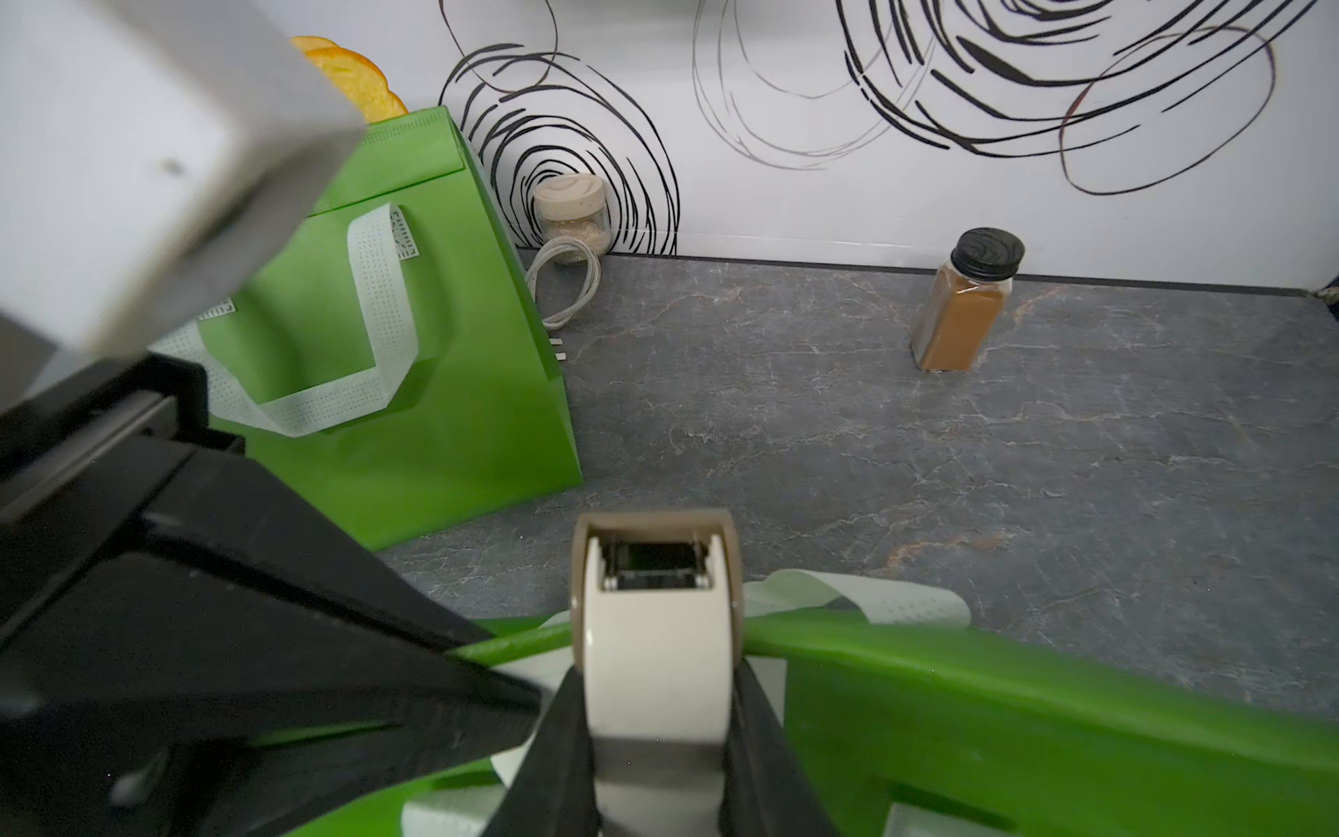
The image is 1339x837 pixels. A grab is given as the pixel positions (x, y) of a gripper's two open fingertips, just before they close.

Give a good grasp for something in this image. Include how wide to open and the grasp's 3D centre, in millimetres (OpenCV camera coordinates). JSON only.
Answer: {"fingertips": [[924, 267], [1026, 296]], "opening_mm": 71, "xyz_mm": [242, -96, 356]}

